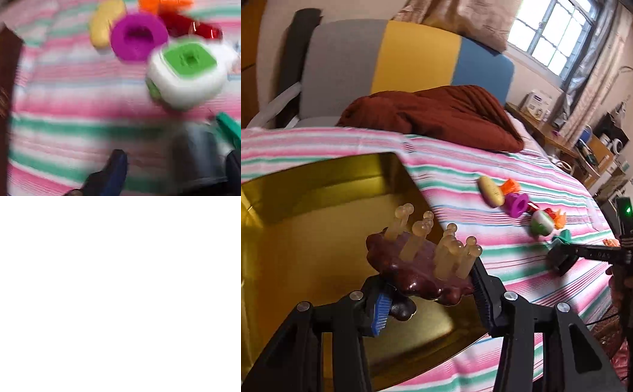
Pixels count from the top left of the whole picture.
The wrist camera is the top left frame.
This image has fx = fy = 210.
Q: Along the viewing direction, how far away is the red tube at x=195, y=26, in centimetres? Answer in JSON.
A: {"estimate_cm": 17.8}
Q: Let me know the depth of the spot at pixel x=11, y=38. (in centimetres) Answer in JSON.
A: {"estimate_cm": 31.5}
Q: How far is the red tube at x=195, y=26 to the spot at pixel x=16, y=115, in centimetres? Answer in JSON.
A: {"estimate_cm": 26.4}
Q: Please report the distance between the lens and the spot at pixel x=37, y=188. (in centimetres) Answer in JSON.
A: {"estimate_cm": 21.0}
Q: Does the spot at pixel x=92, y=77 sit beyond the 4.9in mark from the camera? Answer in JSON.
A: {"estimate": true}
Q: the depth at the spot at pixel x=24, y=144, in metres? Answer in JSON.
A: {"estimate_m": 0.244}
